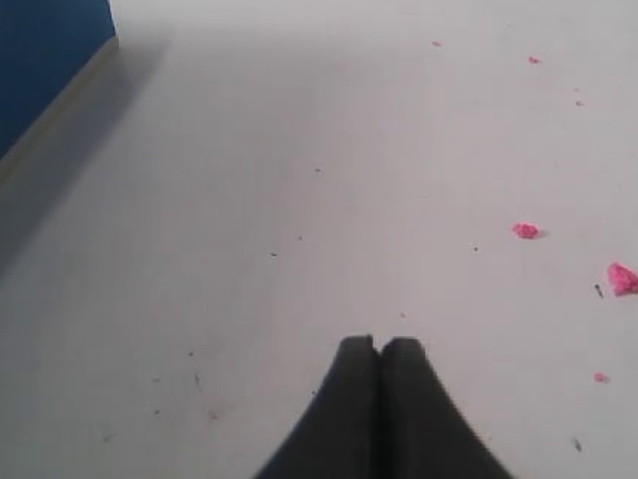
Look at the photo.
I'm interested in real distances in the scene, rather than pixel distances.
How much distance lies between the spot at pixel column 131, row 268 and the spot at pixel column 507, row 133, point to point? Reply in plain English.
Straight-line distance, the spot at pixel column 131, row 268 to the spot at pixel column 507, row 133: 206 mm.
Along the viewing direction, how far away is the spot at pixel column 131, row 268? Answer in a sentence.
The camera depth at the spot at pixel column 131, row 268 is 323 mm.
Tell me whether the spot at pixel column 620, row 67 is closer to the camera than the spot at pixel column 332, row 213. True or false?
False.
Determine whether the spot at pixel column 616, row 272 is positioned farther from the camera than the spot at pixel column 388, row 91. True or false?
False.
Would you say the spot at pixel column 507, row 133 lies more than 200 mm from where the camera is? True or false?
True.
Let me know the depth of the spot at pixel column 634, row 30. Answer in a sentence.
Seen from the camera, the spot at pixel column 634, row 30 lies at a depth of 470 mm.
